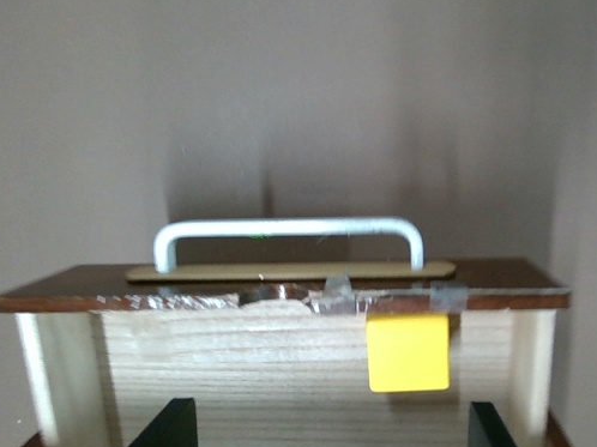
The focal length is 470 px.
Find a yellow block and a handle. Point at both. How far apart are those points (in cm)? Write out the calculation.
Yellow block: pixel (408, 344), depth: about 28.4 cm
Handle: pixel (366, 224), depth: about 28.0 cm
Gap in the image plane: about 7.8 cm
Depth gap = 28.4 - 28.0 = 0.4 cm
Total distance = sqrt(gap in the image plane^2 + depth gap^2) = sqrt(7.8^2 + 0.4^2) = 7.8 cm
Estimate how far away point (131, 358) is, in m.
0.341
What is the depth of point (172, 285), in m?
0.279
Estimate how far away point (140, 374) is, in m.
0.344
